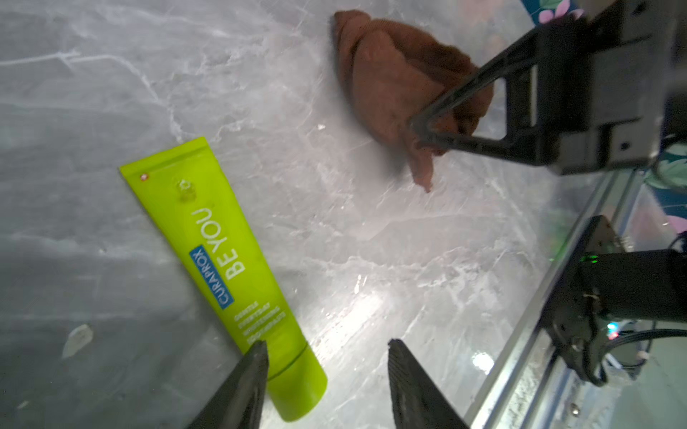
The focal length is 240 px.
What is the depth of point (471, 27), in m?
0.313
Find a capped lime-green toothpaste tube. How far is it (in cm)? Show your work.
Location: (223, 267)
Opposite edges: (160, 152), (321, 397)
Span in pixels = √((321 − 160)² + (397 − 152)²) = 293 px
Actual span ≈ 15.0 cm
Distance from the camera = focal length × actual span ÷ span in pixels = 240 × 15.0 ÷ 293 = 12.3 cm
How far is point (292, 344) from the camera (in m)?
0.124
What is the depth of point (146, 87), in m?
0.143
